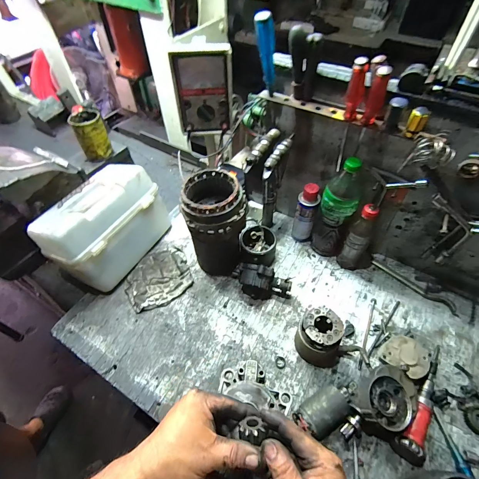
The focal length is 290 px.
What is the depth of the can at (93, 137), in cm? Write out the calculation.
Endpoints: (79, 106), (106, 159)
Physical span ≈ 16.4 cm
Apparent span = √((106 - 79)² + (159 - 106)²) = 59 px
Depth = focal length · physical span / apparent span = 290 · 16.4 / 59 = 80.6 cm
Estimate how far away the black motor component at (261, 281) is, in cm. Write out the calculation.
Endpoints: (231, 276), (291, 283)
Physical span ≈ 13.9 cm
Apparent span = √((291 - 231)² + (283 - 276)²) = 60 px
Depth = focal length · physical span / apparent span = 290 · 13.9 / 60 = 67.2 cm
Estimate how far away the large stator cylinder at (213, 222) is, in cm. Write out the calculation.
Endpoints: (197, 172), (231, 273)
Physical span ≈ 24.5 cm
Apparent span = √((231 - 197)² + (273 - 172)²) = 107 px
Depth = focal length · physical span / apparent span = 290 · 24.5 / 107 = 66.4 cm
